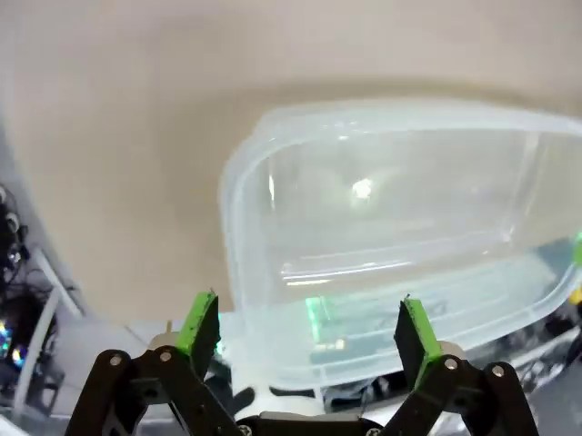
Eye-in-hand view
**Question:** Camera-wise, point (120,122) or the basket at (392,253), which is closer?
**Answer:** point (120,122)

